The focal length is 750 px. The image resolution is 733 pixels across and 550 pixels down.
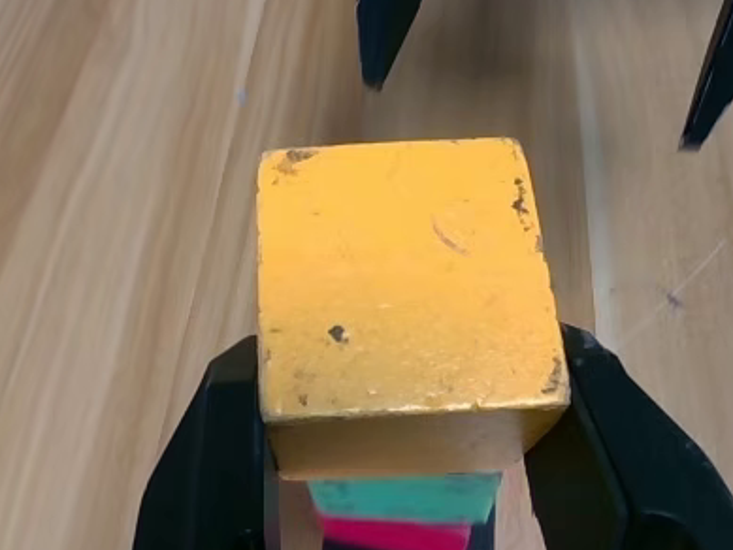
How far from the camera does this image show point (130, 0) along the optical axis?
35.3cm

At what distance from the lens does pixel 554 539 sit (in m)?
0.104

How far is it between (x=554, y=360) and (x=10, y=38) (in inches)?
13.34

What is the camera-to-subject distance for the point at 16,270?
10.72 inches

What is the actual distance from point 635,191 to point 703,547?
0.706 feet

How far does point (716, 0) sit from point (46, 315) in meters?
0.294

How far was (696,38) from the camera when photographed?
313 mm

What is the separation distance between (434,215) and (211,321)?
16.7 cm

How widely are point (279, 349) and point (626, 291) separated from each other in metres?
0.186

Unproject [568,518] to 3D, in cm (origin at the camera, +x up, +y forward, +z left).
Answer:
(-3.2, 9.8, -2.6)

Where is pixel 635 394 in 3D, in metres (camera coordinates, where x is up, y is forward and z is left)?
(-0.015, 0.098, -0.034)

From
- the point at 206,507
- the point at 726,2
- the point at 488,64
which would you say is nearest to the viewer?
the point at 206,507

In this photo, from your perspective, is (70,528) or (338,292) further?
(70,528)

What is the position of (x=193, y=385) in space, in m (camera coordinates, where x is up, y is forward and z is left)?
(-0.037, 0.242, 0.057)

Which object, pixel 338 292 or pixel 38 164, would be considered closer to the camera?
pixel 338 292

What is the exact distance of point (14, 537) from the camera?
0.215 m

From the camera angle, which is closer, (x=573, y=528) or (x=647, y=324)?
(x=573, y=528)

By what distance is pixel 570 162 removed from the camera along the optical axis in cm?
28.4

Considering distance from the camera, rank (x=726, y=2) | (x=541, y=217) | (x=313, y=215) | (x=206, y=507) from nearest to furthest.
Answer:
(x=206, y=507), (x=313, y=215), (x=726, y=2), (x=541, y=217)

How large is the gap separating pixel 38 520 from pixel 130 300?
8.2 centimetres

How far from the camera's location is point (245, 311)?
0.257 m

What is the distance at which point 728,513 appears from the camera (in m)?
0.081

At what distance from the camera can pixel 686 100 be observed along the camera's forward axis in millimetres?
297
